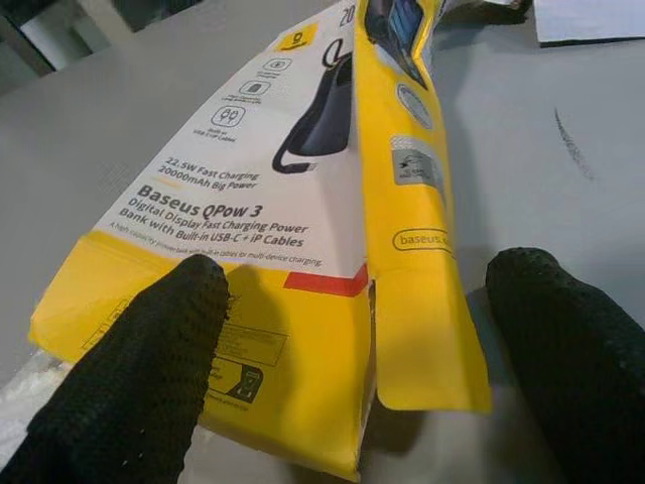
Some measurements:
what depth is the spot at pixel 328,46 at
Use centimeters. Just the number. 17.7
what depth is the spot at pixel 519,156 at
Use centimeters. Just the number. 13.7
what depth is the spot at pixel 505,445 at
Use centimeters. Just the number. 8.4
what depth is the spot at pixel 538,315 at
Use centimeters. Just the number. 7.7
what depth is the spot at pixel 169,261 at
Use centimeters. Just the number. 12.5
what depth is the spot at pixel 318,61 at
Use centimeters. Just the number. 17.4
